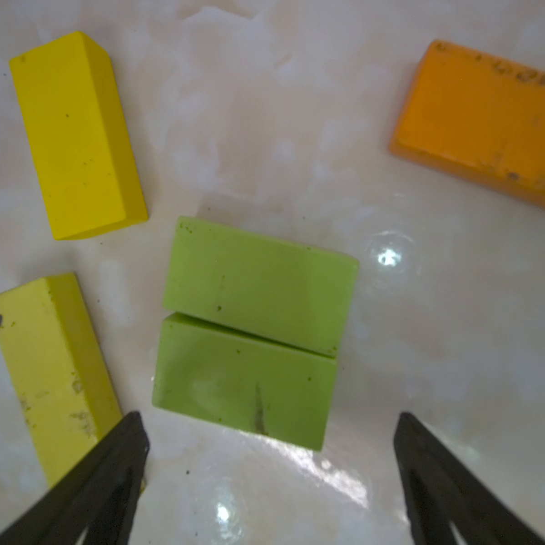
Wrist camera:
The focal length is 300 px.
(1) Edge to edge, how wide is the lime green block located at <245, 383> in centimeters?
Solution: Roughly 3.0 centimetres
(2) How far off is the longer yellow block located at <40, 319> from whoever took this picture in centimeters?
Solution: Roughly 11.2 centimetres
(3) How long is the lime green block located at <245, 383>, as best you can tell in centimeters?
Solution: Roughly 6.0 centimetres
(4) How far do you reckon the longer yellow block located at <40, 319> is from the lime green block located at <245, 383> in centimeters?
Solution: Roughly 7.9 centimetres
